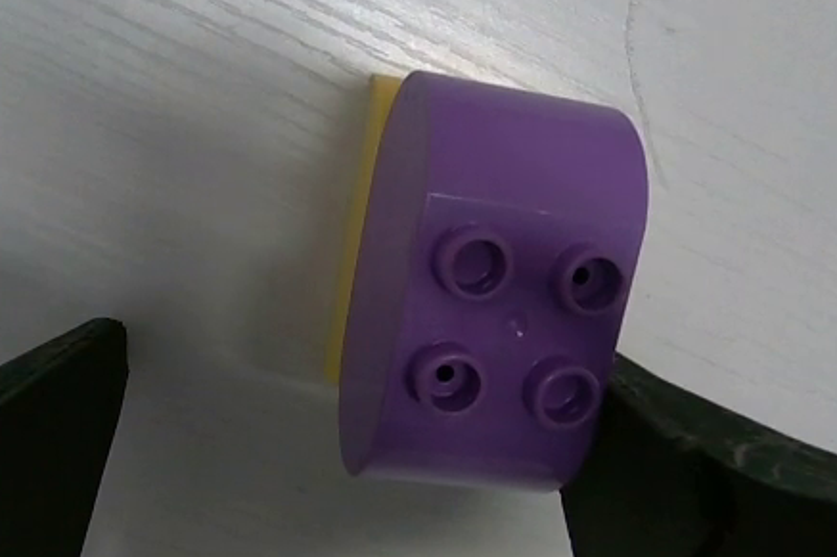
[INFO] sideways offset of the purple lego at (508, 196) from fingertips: 1.0 inches right
